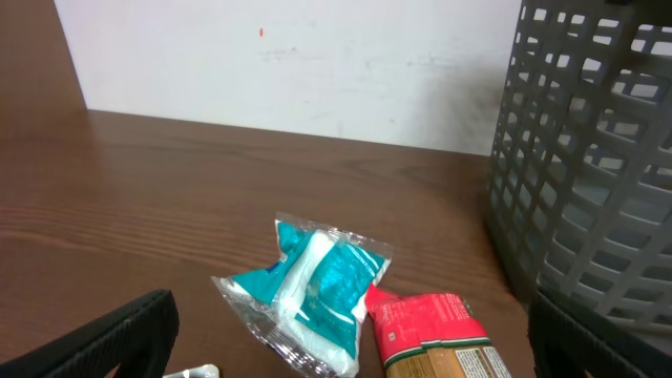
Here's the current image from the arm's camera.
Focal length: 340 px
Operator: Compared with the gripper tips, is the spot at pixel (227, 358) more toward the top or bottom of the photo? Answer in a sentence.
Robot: The spot at pixel (227, 358) is closer to the bottom edge than the gripper tips.
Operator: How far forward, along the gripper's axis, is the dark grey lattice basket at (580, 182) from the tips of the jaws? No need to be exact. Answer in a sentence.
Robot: The gripper's remaining advance to be level with the dark grey lattice basket at (580, 182) is 0.14 m.
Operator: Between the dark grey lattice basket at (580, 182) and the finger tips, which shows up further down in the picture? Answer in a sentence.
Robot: The finger tips are further down in the picture.
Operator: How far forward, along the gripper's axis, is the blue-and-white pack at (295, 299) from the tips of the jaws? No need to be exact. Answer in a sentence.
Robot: The gripper's remaining advance to be level with the blue-and-white pack at (295, 299) is 0.10 m.
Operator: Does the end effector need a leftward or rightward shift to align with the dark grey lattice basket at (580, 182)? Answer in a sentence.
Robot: In the photo, the dark grey lattice basket at (580, 182) is found to the right of the gripper.
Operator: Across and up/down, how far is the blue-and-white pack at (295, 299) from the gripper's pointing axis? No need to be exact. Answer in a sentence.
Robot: To line the gripper up with the blue-and-white pack at (295, 299) in its own frame, it should move 0.03 m left and 0.09 m down.
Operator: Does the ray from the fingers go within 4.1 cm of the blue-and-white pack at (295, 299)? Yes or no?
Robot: No.
